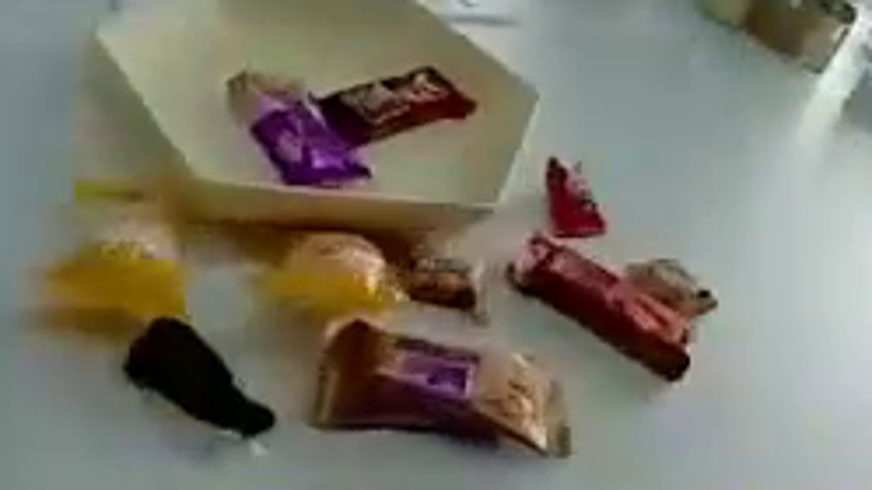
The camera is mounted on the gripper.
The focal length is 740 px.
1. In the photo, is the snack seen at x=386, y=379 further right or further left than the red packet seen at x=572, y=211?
left
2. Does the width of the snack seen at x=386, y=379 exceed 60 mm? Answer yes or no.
no
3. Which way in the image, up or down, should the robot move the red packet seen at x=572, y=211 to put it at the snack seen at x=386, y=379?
down
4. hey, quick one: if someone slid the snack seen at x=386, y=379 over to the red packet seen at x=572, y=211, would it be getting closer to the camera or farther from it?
farther
